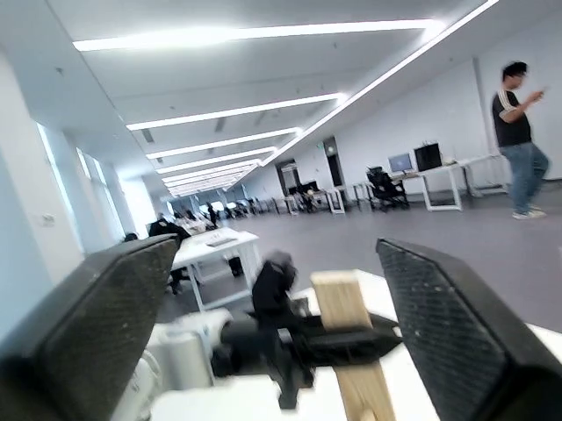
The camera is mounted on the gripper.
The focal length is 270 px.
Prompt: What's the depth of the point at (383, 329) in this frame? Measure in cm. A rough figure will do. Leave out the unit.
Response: 19

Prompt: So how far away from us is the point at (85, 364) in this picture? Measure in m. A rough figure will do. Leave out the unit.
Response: 0.05

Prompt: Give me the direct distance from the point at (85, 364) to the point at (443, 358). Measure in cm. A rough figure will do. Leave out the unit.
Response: 8

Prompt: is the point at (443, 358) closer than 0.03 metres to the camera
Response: No

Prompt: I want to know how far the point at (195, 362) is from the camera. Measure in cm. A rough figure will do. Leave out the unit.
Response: 22

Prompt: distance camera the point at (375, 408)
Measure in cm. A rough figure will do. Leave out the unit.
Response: 20

